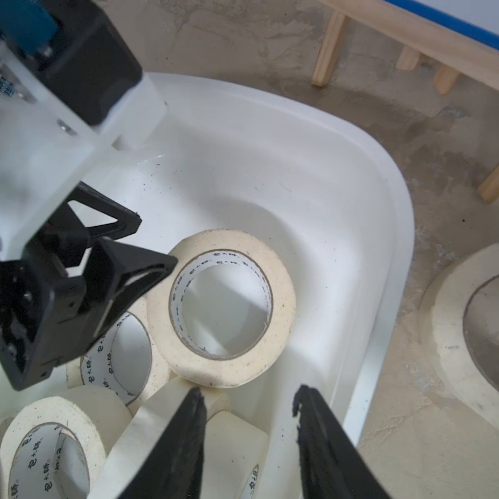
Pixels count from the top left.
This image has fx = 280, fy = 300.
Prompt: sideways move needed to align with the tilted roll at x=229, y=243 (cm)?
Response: Left: 2.0 centimetres

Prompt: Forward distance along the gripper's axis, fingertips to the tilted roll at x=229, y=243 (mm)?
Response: 143 millimetres

